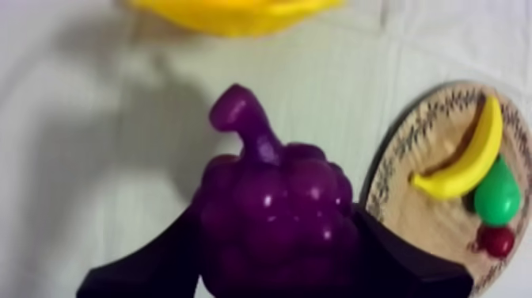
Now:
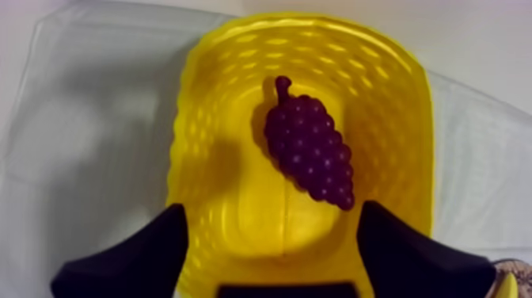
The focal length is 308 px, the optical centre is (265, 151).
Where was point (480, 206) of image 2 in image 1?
[448, 18]
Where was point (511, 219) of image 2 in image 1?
[486, 47]
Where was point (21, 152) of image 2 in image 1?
out of view
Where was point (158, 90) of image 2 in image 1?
out of view
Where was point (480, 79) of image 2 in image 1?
out of view
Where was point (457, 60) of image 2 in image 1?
out of view
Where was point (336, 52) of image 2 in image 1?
out of view
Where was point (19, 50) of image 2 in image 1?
out of view
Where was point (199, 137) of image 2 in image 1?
out of view
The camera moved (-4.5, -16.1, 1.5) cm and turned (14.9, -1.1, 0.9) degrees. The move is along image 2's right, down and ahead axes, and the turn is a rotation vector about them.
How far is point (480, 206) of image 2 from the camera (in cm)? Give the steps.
Match in image 1: (448, 18)
Lens distortion: too large to triangulate
Depth by eye ~ 32.7 cm
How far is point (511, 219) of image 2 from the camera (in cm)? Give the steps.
Match in image 1: (486, 47)
Lens distortion: too large to triangulate
Depth by eye ~ 32.9 cm
